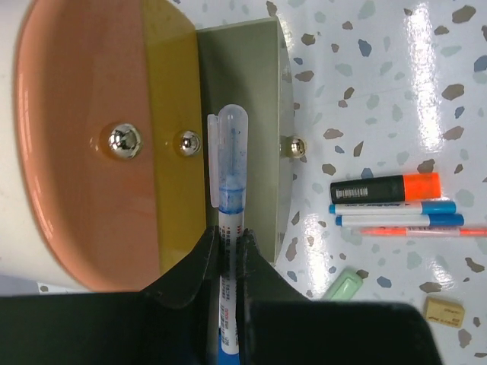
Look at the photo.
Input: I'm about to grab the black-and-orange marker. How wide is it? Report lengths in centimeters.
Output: 2.8 centimetres
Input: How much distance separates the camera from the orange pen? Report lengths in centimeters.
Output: 30.4 centimetres
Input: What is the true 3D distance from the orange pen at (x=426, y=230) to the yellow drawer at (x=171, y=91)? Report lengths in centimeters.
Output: 28.1 centimetres
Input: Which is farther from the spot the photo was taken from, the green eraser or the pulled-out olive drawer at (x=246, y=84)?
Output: the green eraser
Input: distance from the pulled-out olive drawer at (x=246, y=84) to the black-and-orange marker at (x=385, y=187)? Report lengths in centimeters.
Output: 17.4 centimetres
